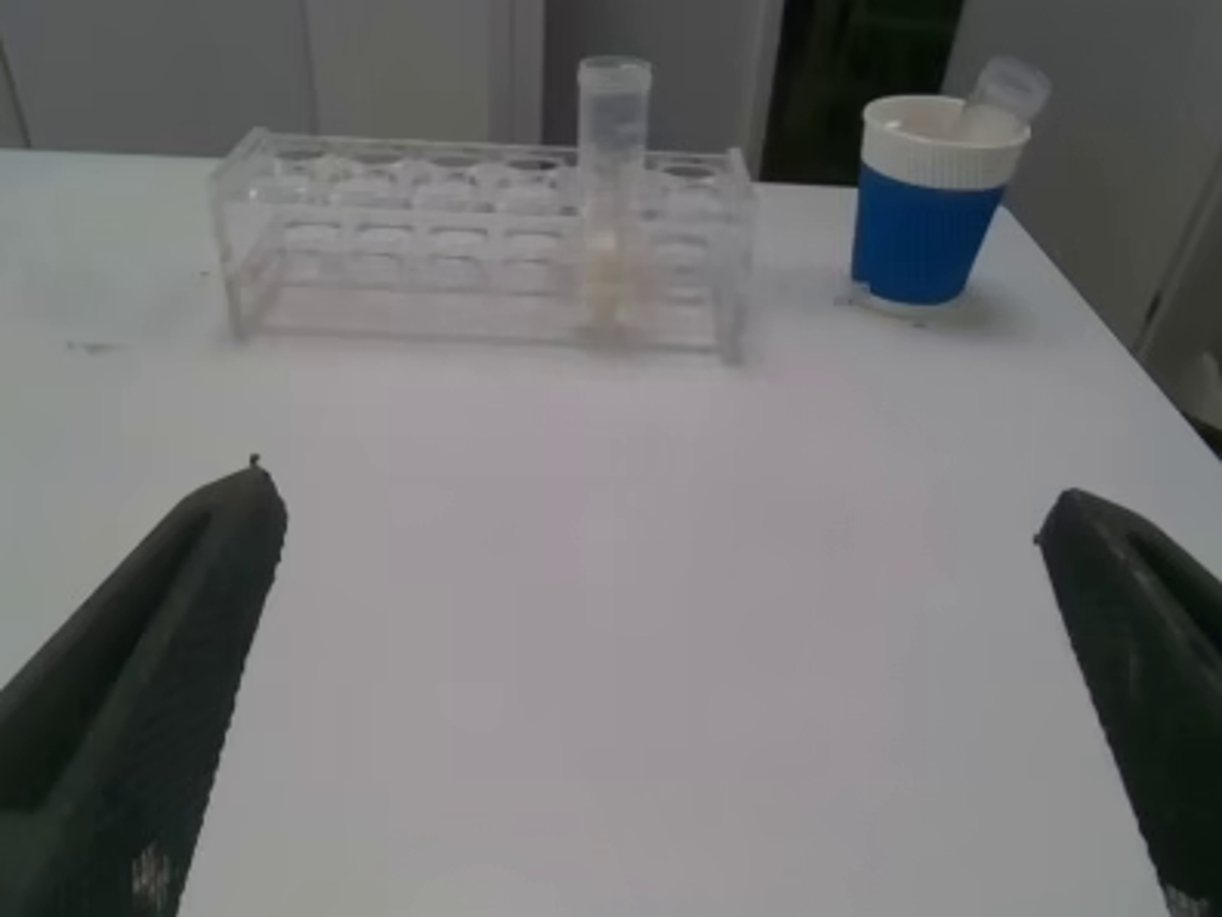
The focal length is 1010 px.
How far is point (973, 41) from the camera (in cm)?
138.7
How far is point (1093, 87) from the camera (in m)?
1.38
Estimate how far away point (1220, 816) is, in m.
0.09
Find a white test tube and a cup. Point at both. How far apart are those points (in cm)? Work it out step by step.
White test tube: pixel (618, 78), depth ≈ 42.0 cm
Cup: pixel (939, 165), depth ≈ 45.8 cm
Difference across the image ≈ 15.1 cm
Depth difference = 45.8 - 42.0 = 3.8 cm
Distance = √(difference across the image² + depth difference²) = √(15.1² + 3.8²) = 15.6 cm
